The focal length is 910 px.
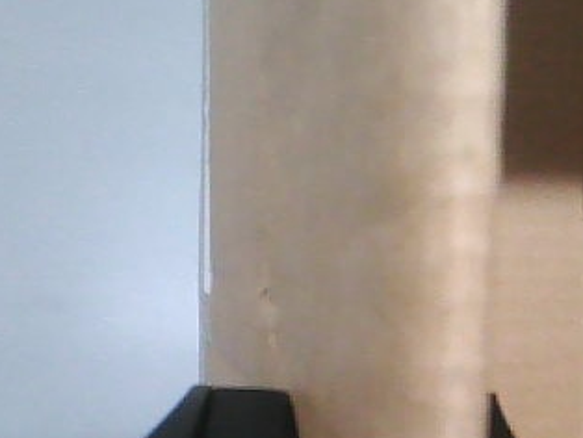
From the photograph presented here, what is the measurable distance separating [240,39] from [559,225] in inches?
8.17

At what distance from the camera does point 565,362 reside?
0.321 m

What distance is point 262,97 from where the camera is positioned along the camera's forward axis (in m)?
0.130

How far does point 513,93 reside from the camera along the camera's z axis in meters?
0.325

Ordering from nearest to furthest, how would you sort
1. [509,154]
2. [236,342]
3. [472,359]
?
[472,359], [236,342], [509,154]

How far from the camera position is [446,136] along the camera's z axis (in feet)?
0.245

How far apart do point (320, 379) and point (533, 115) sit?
251mm

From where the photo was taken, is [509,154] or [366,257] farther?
[509,154]

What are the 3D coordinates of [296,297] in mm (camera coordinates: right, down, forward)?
(1, 9, 109)

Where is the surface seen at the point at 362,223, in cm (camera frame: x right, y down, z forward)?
(0.7, 0.0, 8.5)

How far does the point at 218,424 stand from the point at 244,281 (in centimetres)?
4.6

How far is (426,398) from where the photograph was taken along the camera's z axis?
0.074 m

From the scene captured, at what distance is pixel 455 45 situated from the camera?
7.5 cm

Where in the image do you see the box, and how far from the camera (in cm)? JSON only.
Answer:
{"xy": [355, 121], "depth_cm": 8.8}

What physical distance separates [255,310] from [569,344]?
0.714 ft

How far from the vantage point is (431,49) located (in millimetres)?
76

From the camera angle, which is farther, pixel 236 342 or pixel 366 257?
pixel 236 342

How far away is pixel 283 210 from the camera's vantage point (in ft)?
0.384
